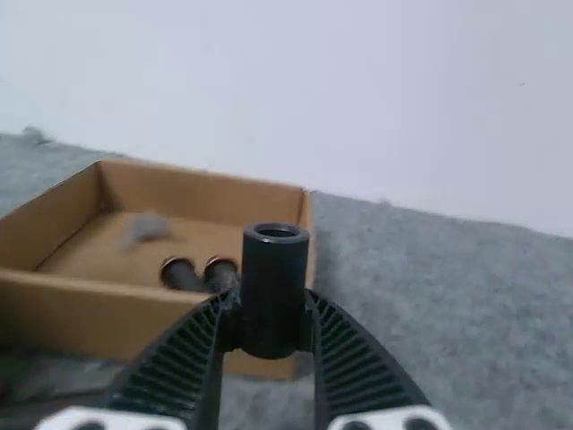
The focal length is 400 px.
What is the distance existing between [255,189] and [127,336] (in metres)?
0.148

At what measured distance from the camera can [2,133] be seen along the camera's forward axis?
0.492 m

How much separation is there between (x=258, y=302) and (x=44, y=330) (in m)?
0.126

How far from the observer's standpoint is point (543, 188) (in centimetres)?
36.8

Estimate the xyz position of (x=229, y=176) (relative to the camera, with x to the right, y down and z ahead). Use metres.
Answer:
(-0.049, -0.029, 0.299)

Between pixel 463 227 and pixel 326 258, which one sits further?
pixel 463 227

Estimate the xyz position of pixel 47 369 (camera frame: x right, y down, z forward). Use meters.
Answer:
(-0.108, 0.067, 0.177)

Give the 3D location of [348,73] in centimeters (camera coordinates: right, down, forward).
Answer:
(4.9, -13.1, 37.3)

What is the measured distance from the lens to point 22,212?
226mm

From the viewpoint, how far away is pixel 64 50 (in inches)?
17.06

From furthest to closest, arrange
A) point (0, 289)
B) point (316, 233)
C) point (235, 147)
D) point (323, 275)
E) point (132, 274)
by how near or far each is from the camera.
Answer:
point (235, 147) > point (316, 233) > point (323, 275) > point (132, 274) > point (0, 289)

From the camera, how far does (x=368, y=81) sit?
1.216 ft

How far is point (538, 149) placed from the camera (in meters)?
0.357

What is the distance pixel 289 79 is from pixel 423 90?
4.91 inches

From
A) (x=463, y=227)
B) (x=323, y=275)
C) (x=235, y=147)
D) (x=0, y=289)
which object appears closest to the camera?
(x=0, y=289)

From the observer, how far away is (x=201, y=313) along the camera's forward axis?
0.104 metres

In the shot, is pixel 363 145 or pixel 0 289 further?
pixel 363 145

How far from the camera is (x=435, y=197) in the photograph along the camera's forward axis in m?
0.394

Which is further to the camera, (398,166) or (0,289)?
(398,166)

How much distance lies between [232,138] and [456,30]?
23.0cm

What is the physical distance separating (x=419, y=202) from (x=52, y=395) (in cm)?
33.5

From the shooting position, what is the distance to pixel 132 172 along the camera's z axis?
30.0 centimetres

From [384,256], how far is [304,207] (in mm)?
74
